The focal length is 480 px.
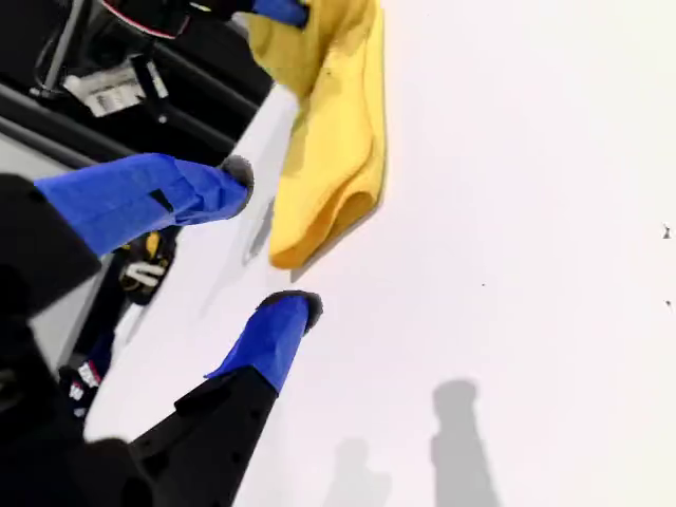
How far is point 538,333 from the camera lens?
16.4 cm

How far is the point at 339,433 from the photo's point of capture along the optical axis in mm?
230

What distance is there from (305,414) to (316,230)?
0.119m

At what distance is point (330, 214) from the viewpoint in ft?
1.027

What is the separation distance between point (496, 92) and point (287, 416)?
0.210 meters

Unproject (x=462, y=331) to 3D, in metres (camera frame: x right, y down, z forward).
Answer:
(0.049, 0.032, 0.193)

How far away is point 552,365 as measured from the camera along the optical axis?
155mm

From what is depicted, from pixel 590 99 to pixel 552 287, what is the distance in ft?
0.260

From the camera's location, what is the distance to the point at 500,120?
23.0 cm

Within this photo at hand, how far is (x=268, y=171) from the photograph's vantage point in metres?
0.594

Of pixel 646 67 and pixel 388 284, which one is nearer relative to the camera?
pixel 646 67

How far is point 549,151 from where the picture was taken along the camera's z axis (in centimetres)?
19.5

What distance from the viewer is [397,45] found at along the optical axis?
1.233 ft

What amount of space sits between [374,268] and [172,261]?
0.785m

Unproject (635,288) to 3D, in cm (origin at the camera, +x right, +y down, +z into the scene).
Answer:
(8.8, 1.1, 14.3)

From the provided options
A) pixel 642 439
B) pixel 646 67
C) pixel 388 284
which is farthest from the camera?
pixel 388 284

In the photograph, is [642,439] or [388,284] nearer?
[642,439]

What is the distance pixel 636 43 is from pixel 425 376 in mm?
153

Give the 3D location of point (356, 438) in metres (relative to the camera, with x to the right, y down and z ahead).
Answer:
(0.007, 0.085, 0.218)

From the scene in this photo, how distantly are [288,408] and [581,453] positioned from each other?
177 millimetres

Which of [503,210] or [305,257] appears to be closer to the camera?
[503,210]

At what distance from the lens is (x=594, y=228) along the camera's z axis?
0.536 feet

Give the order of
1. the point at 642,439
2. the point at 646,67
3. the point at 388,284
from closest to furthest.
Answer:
1. the point at 642,439
2. the point at 646,67
3. the point at 388,284
